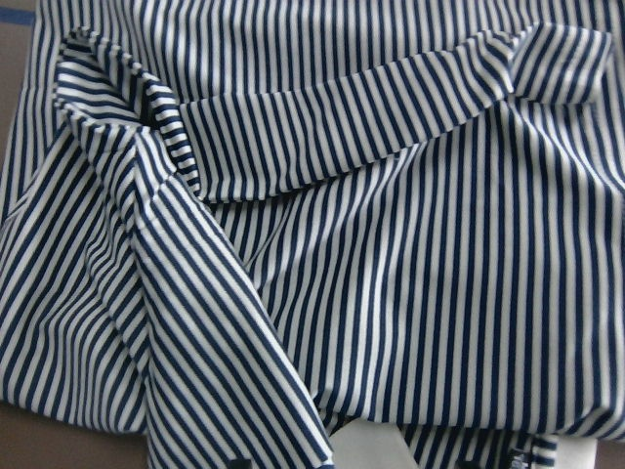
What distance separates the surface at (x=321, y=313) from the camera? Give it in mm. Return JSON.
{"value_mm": 209}
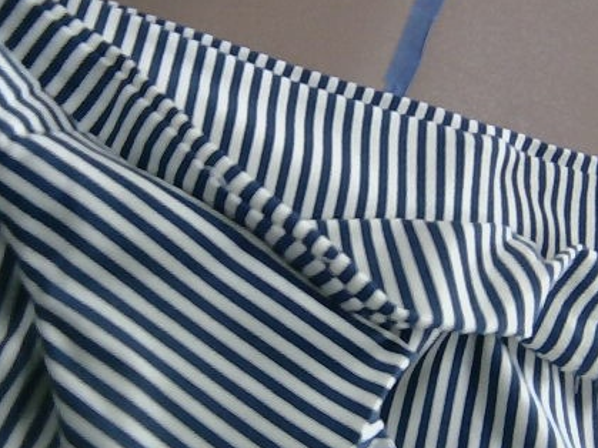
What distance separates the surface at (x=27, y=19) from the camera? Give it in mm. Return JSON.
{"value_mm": 183}
